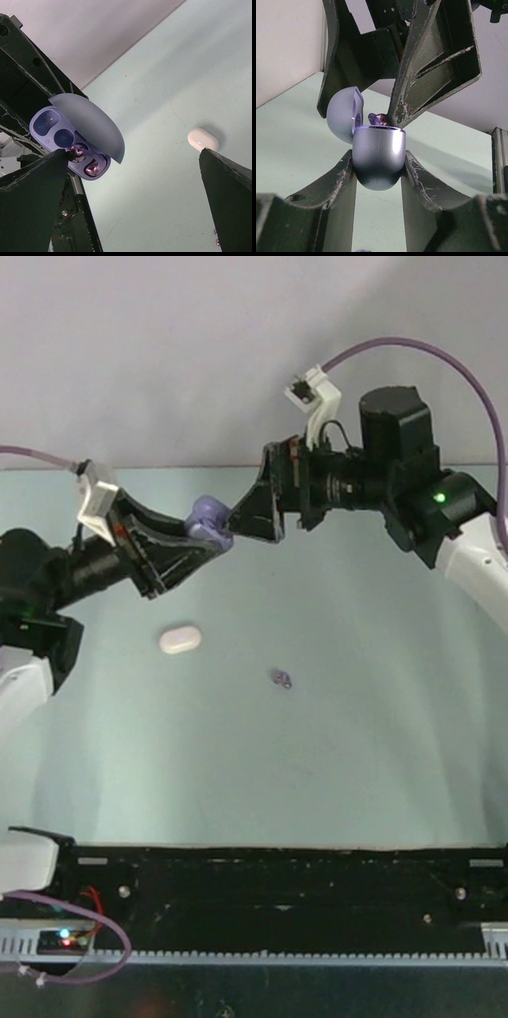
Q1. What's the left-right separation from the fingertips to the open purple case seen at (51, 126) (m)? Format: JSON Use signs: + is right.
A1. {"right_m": -0.054}

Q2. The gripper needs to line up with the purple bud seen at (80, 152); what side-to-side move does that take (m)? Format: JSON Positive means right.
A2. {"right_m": -0.035}

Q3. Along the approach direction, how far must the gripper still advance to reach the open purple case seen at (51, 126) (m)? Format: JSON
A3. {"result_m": 0.013}

